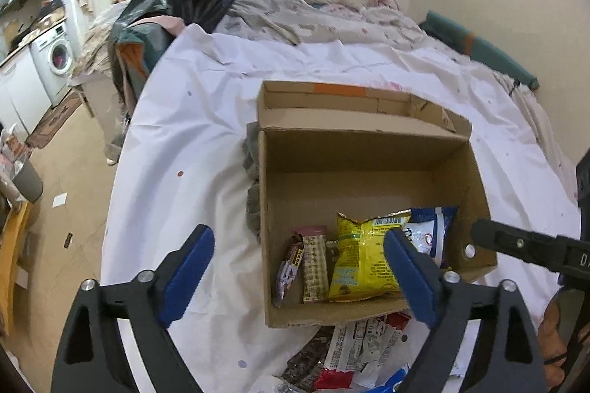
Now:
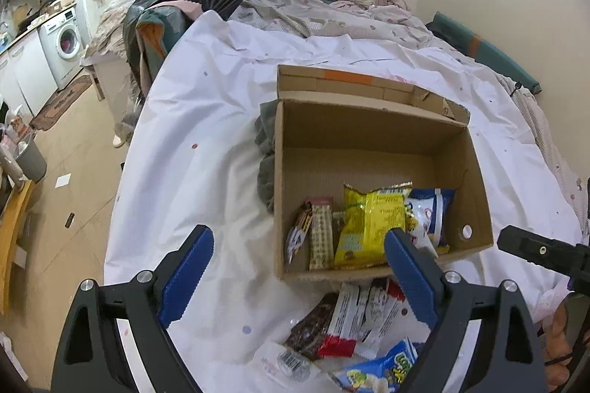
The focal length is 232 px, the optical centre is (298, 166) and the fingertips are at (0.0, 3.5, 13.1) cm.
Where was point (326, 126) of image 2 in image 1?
[314, 152]
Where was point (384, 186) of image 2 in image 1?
[380, 214]
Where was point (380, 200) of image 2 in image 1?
[376, 231]
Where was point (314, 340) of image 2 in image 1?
[310, 373]
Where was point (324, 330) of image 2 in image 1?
[320, 363]
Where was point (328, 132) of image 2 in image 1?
[317, 157]
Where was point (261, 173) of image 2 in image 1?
[250, 201]
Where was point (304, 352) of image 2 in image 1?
[301, 385]
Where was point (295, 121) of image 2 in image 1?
[279, 149]
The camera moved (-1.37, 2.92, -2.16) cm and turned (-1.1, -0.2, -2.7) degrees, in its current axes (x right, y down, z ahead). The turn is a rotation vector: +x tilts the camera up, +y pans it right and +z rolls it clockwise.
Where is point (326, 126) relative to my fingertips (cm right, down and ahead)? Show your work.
In image 1: (314, 152)
Lens distortion: small
Corrected for the turn = (314, 152) rotated by (1.1, 0.2, 2.7) degrees = (316, 148)
Shift in y = 148 - 126 = 22 px
Pixels from centre = 148 - 166 = -18 px
Depth = (focal length * move down - pixels from centre * move ahead) / shift = (232 * 2.92 - (-18) * (-2.16)) / 22 = (677.44 - 38.88) / 22 = 638.56 / 22 = 29.0 cm
Right of the camera = (x - centre x) * depth / focal length = (326 - 298) * 29.0 / 232 = 3.5 cm
Down from the camera = (y - centre y) * depth / focal length = (126 - 166) * 29.0 / 232 = -5.0 cm
Offset = (right, down, depth) - fingertips = (3.5, -5.0, 29.0) - (0.0, 3.5, 13.1) = (3.5, -8.5, 15.9) cm
Between the fingers? no
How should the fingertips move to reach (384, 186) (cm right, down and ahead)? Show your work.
In image 1: (380, 214)
Lens distortion: too large to triangulate
Depth by eye ~ 33.0 cm
Right of the camera ~ 12.9 cm
Down from the camera ~ 3.0 cm
Offset = (right, down, depth) - fingertips = (12.9, 3.0, 33.0) - (0.0, 3.5, 13.1) = (12.9, -0.5, 19.9) cm
Between the fingers? no
